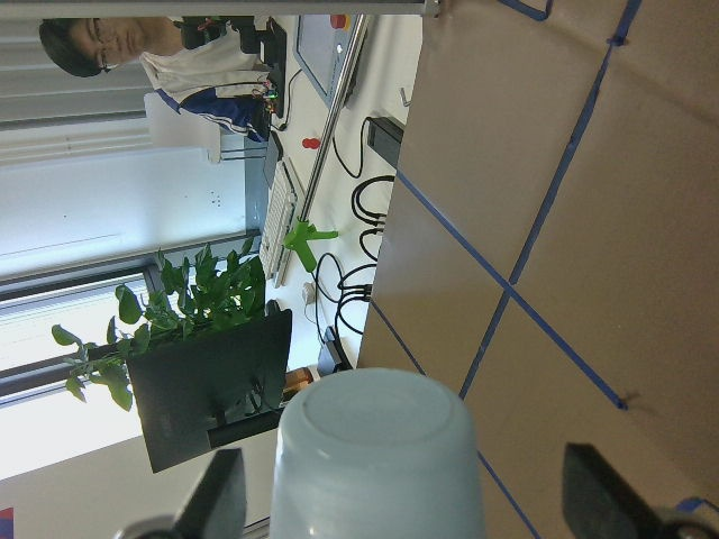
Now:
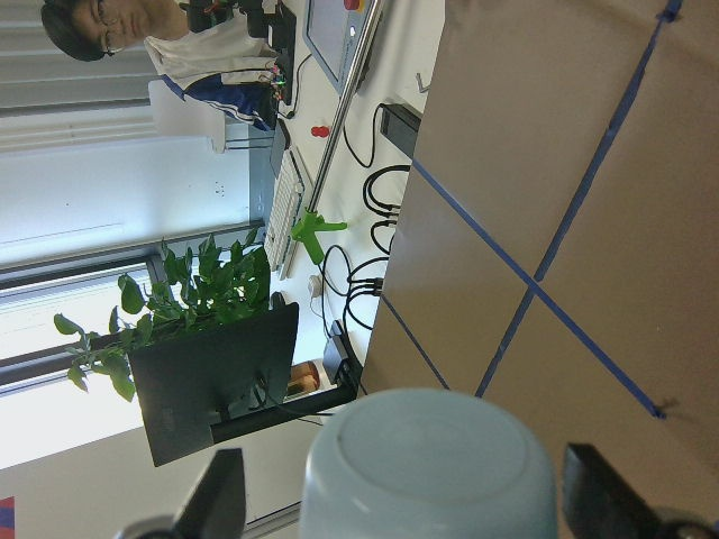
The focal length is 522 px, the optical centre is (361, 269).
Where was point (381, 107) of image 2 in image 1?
[368, 120]
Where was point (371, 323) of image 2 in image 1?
[361, 328]
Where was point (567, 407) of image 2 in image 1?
[542, 402]
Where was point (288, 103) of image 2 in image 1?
[280, 116]
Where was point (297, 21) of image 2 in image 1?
[287, 38]
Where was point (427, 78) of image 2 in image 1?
[409, 93]
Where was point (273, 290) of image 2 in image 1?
[268, 298]
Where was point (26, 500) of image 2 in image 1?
[25, 510]
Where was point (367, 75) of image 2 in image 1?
[355, 90]
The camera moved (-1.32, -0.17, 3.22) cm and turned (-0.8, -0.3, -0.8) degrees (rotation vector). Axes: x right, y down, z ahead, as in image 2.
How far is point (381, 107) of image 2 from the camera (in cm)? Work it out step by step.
Same point in image 1: (368, 120)
Lens distortion: small
Without the rotation = (368, 120) rotated by (0.8, 0.3, 0.8) degrees = (373, 112)
Disparity in x = 373 − 381 = -8 px, too small to triangulate
Depth ≈ 80.7 cm
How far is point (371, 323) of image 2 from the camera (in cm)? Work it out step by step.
Same point in image 1: (361, 328)
Lens distortion: small
Without the rotation = (361, 328) rotated by (0.8, 0.3, 0.8) degrees = (363, 321)
Disparity in x = 363 − 371 = -8 px, too small to triangulate
Depth ≈ 94.4 cm
